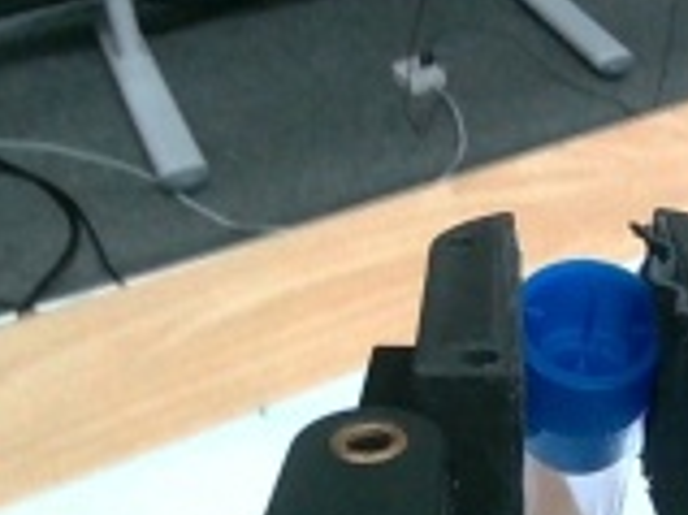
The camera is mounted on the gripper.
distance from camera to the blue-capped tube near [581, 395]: 8.7 cm
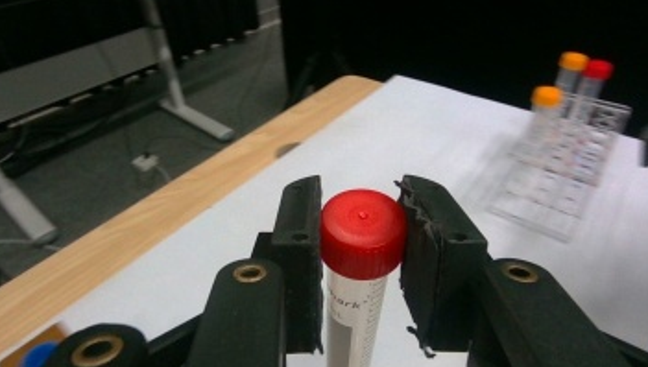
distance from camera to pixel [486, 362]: 7.1 cm
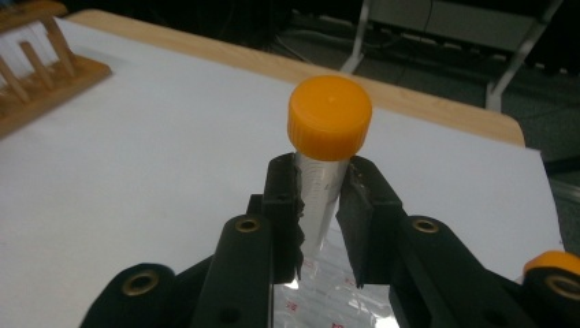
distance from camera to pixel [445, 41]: 183.1 cm
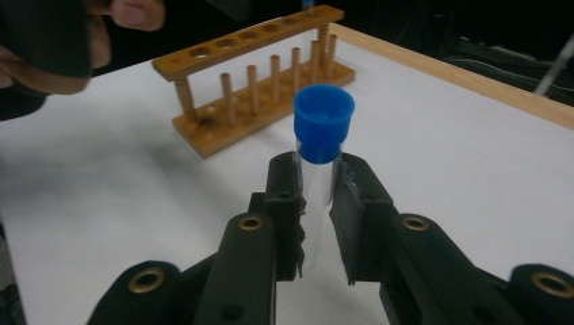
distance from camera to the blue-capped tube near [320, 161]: 7.4 cm
